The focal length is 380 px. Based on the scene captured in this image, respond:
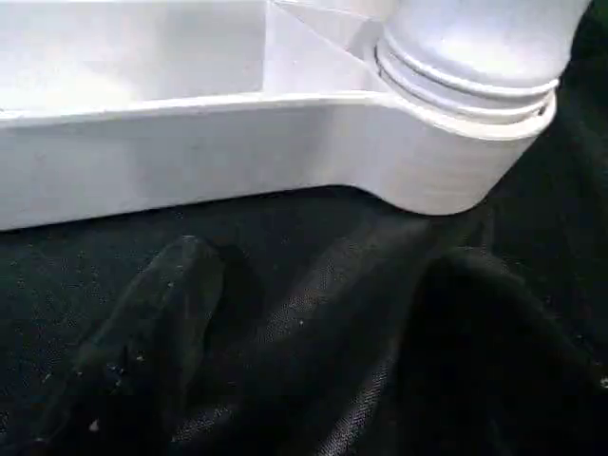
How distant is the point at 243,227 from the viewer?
13.8 cm

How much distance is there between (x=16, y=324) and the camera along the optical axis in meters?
0.108

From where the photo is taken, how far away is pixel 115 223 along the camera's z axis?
131 millimetres

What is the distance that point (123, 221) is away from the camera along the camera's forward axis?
0.132 meters

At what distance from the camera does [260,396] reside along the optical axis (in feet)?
0.348

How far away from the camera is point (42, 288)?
11.4 centimetres
